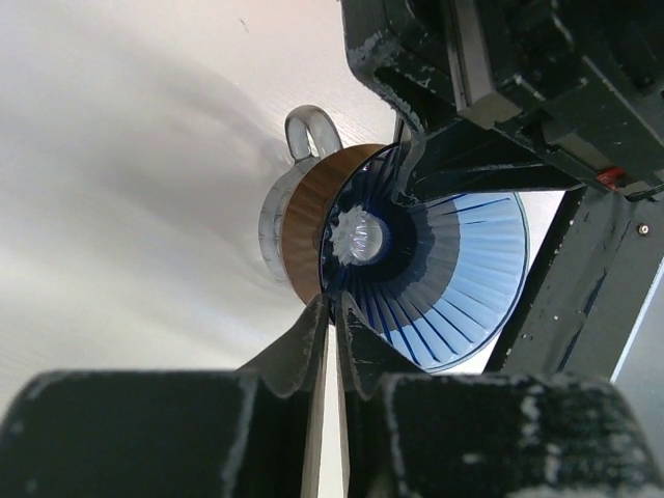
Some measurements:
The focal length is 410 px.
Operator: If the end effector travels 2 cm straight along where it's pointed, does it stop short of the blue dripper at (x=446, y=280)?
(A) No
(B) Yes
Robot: B
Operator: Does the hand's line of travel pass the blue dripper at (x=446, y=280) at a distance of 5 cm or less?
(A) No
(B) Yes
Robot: A
